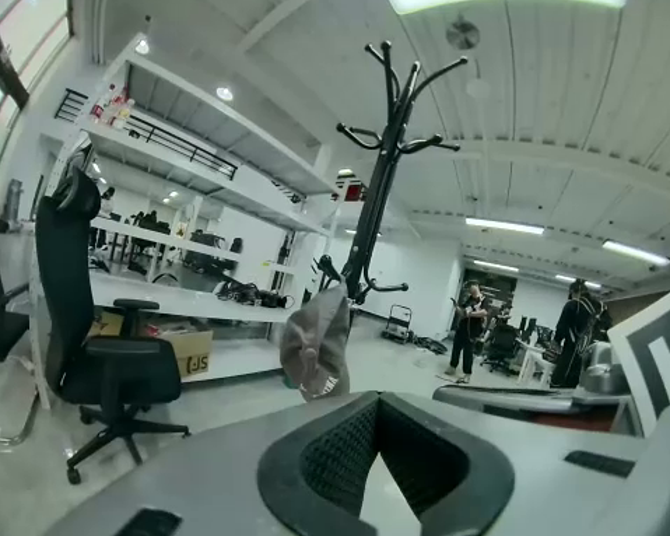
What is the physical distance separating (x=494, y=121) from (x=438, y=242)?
127.69 inches

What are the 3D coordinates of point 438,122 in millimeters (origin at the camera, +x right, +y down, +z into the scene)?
(989, -1527, 1794)

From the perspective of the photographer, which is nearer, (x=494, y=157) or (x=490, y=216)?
(x=494, y=157)

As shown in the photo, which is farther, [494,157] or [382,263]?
[382,263]

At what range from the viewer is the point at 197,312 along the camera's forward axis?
118.6 cm

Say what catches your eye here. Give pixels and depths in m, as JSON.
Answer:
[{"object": "cap", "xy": [314, 343], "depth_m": 0.301}]

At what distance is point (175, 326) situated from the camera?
3.838ft

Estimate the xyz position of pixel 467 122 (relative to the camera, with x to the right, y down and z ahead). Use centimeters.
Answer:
(121.4, -146.4, 160.5)

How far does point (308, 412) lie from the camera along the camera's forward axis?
3.14 inches

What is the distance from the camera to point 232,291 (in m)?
1.751

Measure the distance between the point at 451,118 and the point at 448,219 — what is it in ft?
7.663

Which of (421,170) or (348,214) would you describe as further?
(348,214)

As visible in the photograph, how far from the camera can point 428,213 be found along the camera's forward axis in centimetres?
390.1

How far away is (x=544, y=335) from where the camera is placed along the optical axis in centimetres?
240.6

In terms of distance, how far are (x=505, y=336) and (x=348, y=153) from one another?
4.614 m

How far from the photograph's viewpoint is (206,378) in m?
1.216

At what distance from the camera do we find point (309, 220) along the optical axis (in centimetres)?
183.3

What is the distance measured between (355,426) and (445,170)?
3104 millimetres
